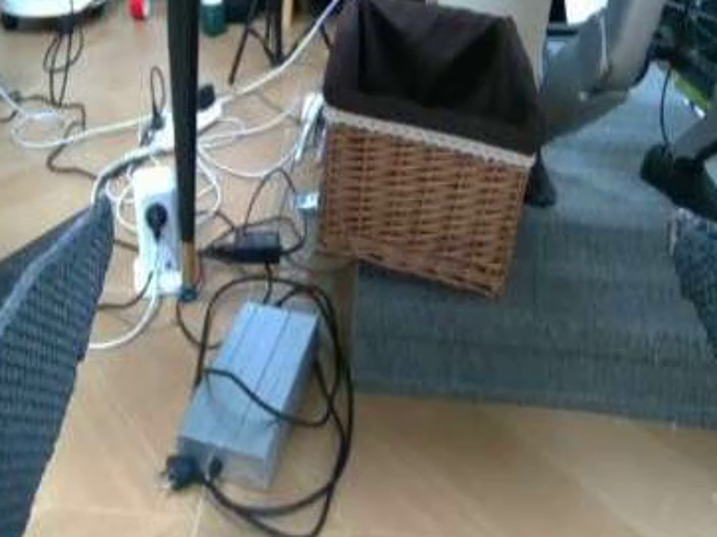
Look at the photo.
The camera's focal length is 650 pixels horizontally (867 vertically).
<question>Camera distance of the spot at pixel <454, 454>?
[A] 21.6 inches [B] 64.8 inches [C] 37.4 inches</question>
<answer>C</answer>
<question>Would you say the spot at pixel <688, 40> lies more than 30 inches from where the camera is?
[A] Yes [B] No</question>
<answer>A</answer>
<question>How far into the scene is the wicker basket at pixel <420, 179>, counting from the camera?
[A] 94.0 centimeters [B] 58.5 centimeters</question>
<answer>A</answer>
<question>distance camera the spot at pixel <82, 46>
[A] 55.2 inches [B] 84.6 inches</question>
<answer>B</answer>
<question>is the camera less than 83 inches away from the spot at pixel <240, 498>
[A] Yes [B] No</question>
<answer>A</answer>
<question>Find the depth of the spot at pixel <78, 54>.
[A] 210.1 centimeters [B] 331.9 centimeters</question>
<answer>A</answer>
